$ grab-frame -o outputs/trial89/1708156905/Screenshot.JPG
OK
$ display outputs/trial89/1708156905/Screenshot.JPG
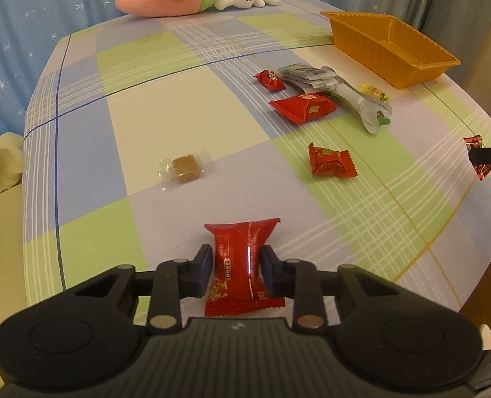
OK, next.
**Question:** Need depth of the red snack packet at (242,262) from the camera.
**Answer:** 14.3cm.

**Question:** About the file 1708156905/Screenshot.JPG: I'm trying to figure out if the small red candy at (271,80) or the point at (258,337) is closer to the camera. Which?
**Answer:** The point at (258,337).

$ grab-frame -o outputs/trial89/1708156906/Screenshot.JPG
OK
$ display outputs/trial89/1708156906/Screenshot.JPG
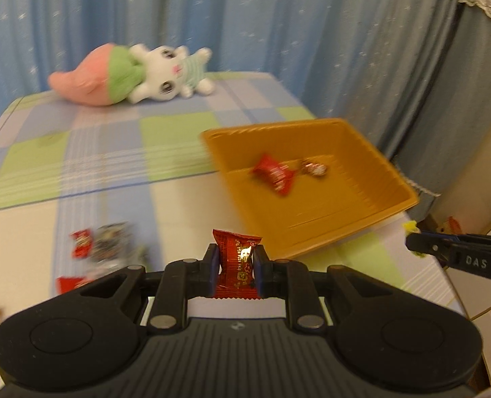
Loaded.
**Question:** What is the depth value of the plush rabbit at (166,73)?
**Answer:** 45.8cm.

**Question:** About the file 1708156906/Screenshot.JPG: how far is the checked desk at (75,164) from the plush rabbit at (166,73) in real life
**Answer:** 26.2cm.

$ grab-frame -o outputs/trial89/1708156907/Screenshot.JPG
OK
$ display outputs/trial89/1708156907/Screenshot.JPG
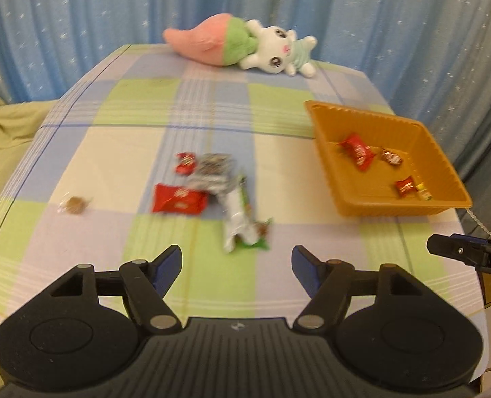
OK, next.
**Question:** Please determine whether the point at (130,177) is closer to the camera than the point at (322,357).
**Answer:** No.

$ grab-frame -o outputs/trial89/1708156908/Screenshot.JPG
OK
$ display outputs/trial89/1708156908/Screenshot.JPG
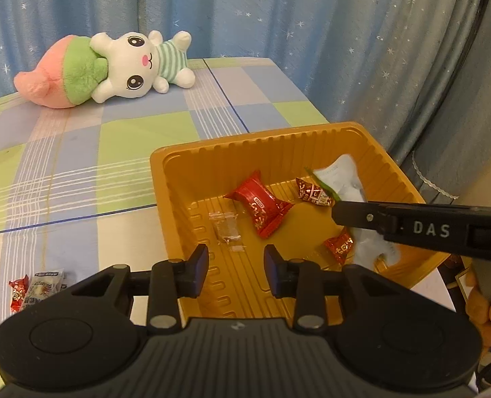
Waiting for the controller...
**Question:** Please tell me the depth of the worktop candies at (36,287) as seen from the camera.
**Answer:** 16.9cm.

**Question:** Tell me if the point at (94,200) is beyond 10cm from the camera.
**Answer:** Yes.

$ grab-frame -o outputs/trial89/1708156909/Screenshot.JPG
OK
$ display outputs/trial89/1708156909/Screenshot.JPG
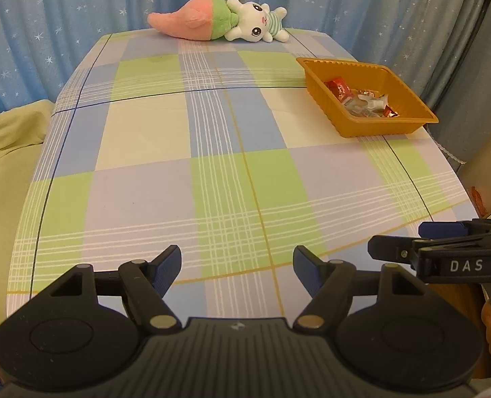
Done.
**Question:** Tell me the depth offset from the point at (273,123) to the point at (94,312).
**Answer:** -36.2cm.

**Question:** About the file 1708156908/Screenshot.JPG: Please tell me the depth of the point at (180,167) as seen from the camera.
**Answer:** 25.2cm.

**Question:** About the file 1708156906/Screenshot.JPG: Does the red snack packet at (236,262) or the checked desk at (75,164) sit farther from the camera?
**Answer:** The checked desk.

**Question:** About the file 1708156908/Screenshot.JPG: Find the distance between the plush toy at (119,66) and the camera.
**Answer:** 33.9cm.

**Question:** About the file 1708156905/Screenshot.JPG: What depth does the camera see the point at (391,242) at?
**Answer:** 19.4cm.

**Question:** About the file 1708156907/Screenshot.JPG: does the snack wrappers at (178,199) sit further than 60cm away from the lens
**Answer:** No.

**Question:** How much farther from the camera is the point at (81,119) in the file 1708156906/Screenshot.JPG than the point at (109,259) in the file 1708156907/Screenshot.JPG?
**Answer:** 17.2cm.

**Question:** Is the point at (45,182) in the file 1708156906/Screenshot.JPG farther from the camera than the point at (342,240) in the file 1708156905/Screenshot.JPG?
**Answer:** Yes.

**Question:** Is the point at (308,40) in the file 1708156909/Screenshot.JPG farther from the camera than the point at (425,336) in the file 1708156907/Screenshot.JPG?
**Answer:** Yes.

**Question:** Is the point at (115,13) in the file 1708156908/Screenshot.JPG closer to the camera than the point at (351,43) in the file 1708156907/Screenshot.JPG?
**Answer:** Yes.

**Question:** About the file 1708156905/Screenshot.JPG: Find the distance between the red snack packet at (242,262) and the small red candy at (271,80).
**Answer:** 23.2cm.

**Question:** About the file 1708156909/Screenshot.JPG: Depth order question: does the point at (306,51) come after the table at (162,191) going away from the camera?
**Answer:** Yes.

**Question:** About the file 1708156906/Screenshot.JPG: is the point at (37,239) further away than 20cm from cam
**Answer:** Yes.

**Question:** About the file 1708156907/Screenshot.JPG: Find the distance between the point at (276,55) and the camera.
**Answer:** 52.0cm.

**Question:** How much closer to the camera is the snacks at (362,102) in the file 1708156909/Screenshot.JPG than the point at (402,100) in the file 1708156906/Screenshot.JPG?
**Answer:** 58.7cm.

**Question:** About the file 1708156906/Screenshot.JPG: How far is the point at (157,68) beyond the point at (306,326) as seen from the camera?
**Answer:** 38.6cm.

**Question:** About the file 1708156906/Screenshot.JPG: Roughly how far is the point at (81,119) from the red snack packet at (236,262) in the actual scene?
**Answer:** 48.1cm.

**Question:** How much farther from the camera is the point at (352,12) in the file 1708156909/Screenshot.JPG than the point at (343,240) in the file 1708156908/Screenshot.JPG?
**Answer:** 53.0cm.

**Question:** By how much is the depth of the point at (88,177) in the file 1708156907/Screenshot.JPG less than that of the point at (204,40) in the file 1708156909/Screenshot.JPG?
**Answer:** 26.9cm.

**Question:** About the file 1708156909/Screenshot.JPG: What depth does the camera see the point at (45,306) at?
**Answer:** 5.4cm.

